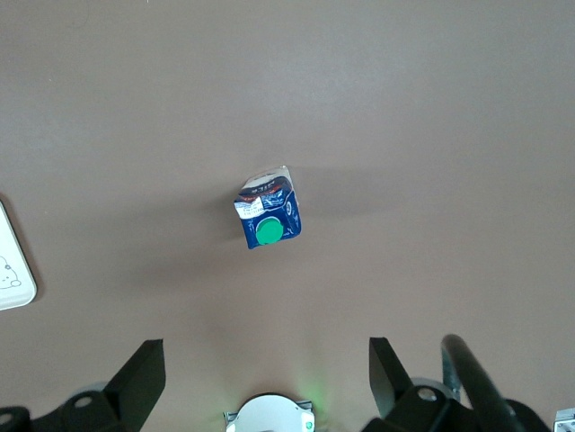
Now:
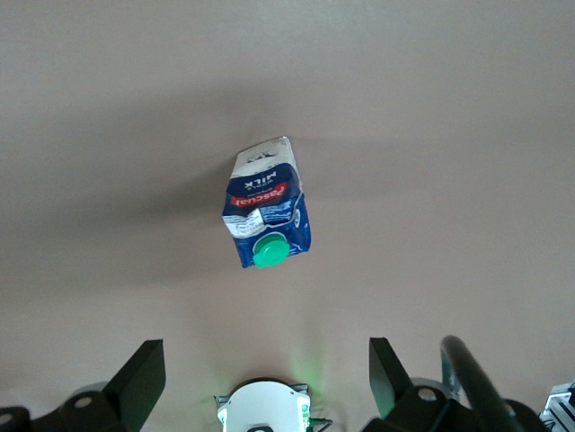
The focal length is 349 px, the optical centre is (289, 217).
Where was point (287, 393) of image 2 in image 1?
[292, 408]
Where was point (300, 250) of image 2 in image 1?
[292, 234]
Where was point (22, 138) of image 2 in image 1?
[85, 170]
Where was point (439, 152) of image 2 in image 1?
[409, 176]
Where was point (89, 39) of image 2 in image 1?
[142, 98]
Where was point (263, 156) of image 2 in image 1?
[266, 174]
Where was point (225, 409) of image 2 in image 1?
[233, 425]
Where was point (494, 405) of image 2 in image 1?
on the gripper
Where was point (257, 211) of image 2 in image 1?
[258, 199]
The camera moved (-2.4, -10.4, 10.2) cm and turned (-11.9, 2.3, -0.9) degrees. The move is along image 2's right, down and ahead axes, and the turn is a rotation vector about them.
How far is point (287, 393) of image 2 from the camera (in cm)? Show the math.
Match in image 1: (292, 408)
Lens distortion: small
Without the rotation = (292, 408) rotated by (11.9, -2.3, 0.9) degrees = (276, 322)
Parallax in y = 322 − 393 = -71 px
Pixels from centre = 322 − 217 = 105 px
Depth = (focal length × move down − pixels from centre × move ahead) ÷ parallax = (349 × (-10.4) − 105 × 10.2) ÷ (-71) = (-3629.6 − 1071) ÷ (-71) = -4700.6 ÷ (-71) = 66.2 cm
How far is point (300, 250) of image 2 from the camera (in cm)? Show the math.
Match in image 1: (292, 234)
Lens distortion: small
Without the rotation = (292, 234) rotated by (11.9, -2.3, 0.9) degrees = (278, 161)
Parallax in y = 161 − 250 = -89 px
Pixels from centre = 161 − 217 = -56 px
Depth = (focal length × move down − pixels from centre × move ahead) ÷ parallax = (349 × (-10.4) − (-56) × 10.2) ÷ (-89) = (-3629.6 − (-571.2)) ÷ (-89) = -3058.4 ÷ (-89) = 34.4 cm
